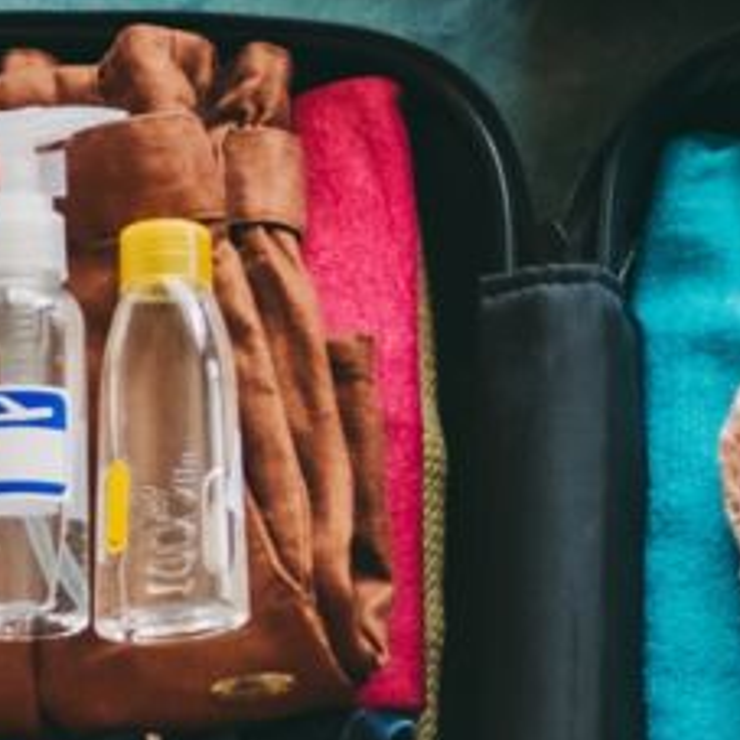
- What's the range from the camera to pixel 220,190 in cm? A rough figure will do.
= 99
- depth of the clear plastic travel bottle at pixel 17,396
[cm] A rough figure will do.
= 95
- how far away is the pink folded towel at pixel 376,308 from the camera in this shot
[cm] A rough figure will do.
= 101
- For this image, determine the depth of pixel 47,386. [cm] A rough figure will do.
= 97
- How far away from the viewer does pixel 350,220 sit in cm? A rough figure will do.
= 102
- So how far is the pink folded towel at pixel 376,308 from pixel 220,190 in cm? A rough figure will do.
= 6
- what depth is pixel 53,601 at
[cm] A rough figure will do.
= 98
